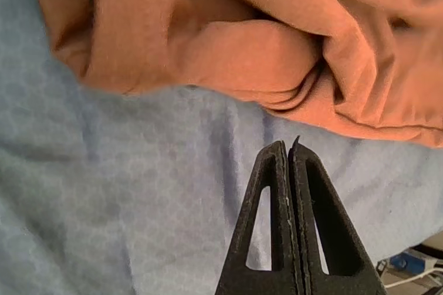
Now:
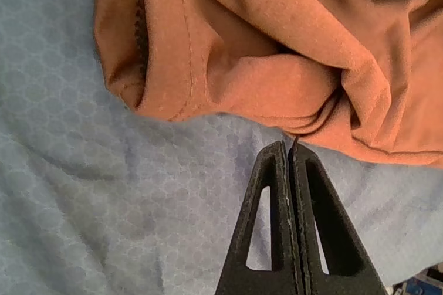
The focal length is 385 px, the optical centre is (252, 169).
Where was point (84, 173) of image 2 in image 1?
[34, 154]
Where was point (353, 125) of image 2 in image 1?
[336, 100]
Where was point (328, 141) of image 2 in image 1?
[311, 117]
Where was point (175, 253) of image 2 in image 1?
[144, 239]
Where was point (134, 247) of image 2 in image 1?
[96, 233]
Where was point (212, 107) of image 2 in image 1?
[175, 79]
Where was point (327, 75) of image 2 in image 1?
[308, 44]
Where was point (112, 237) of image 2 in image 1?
[71, 224]
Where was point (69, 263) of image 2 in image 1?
[14, 257]
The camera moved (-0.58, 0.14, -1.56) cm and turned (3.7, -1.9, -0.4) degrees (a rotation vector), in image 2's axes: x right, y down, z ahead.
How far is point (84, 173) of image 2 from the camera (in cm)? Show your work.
Match in image 1: (34, 154)
Lens distortion: small
Without the rotation = (34, 154) rotated by (-3.7, 1.9, 0.4) degrees = (51, 177)
Shift in x = 51 − 84 = -33 px
Pixels from centre = 51 − 252 = -201 px
Depth = (focal length × move right − pixels from centre × move ahead) / shift = (385 × (-0.58) − (-201) × (-1.56)) / (-33) = (-223.3 − 313.56) / (-33) = -536.86 / (-33) = 16.3 cm
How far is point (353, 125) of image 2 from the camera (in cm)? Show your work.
Match in image 1: (336, 100)
Lens distortion: small
Without the rotation = (336, 100) rotated by (-3.7, 1.9, 0.4) degrees = (349, 126)
Shift in x = 349 − 353 = -4 px, too small to triangulate
Depth by eye ≈ 23.1 cm
